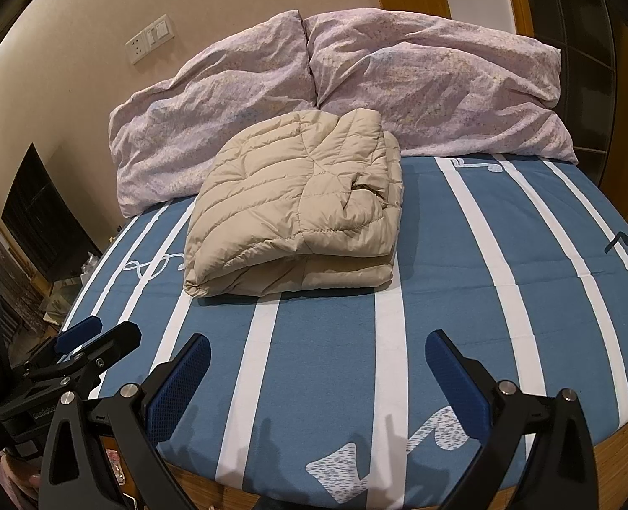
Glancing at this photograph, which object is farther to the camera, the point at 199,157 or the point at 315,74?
the point at 199,157

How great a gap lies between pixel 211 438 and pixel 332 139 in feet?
1.24

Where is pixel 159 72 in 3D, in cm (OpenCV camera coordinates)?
(-43.5, -51.4, 49.1)

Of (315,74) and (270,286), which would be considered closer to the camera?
(270,286)

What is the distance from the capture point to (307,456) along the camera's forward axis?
160mm

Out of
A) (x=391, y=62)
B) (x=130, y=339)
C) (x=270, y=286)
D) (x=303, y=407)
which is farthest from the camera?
(x=391, y=62)

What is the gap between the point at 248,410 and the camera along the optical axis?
0.654 feet

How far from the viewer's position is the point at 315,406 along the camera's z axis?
0.19 m

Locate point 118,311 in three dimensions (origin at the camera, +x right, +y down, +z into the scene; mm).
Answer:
(-337, 96, 344)

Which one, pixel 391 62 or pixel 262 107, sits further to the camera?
pixel 262 107

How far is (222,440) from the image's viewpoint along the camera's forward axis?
0.593 feet

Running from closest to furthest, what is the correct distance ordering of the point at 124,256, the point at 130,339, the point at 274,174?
1. the point at 130,339
2. the point at 274,174
3. the point at 124,256

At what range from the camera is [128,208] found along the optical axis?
605 mm

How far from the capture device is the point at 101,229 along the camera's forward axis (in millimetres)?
895

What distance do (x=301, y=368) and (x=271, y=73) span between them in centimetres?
53.4

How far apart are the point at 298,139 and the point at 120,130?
607mm

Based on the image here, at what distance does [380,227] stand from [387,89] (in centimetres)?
31.5

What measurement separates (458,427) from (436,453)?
0.03m

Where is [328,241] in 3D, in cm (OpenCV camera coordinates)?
(1.3, -1.2, 23.6)

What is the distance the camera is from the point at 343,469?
0.15 meters

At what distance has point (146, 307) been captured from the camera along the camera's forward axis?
13.12 inches

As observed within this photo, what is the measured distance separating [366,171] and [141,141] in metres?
0.60

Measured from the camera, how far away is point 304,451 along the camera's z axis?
6.46 inches
